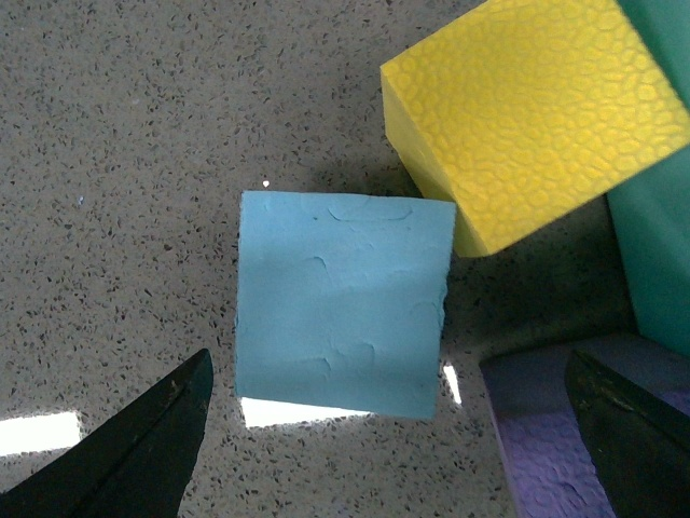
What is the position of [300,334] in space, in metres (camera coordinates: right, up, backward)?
(-0.012, -0.018, -0.113)

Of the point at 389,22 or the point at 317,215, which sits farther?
the point at 389,22

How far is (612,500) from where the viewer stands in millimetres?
86

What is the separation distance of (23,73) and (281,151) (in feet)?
0.406

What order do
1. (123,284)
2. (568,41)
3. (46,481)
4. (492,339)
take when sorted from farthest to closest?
(123,284) → (492,339) → (568,41) → (46,481)

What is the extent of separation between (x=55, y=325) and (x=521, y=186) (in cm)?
19.2

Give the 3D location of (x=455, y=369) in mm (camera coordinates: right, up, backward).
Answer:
(41, -40, -162)

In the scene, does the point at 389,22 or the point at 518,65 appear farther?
the point at 389,22

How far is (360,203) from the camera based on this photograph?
108 mm

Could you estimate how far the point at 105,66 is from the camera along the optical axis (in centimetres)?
18.2

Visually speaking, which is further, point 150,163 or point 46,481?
point 150,163

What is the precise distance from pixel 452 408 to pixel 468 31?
127mm

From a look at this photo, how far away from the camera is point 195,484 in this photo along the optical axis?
0.581 feet

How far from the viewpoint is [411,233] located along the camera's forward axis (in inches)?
4.20

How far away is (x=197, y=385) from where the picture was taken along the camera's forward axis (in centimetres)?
8.9

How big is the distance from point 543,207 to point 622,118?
26 mm

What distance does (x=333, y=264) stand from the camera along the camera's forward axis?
0.362 ft

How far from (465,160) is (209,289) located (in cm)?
11.8

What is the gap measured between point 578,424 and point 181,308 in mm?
147

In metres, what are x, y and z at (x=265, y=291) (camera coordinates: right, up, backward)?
(-0.021, -0.007, -0.113)

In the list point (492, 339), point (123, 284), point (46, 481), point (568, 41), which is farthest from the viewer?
point (123, 284)

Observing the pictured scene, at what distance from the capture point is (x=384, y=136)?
16.6 cm

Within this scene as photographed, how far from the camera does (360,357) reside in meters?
0.111
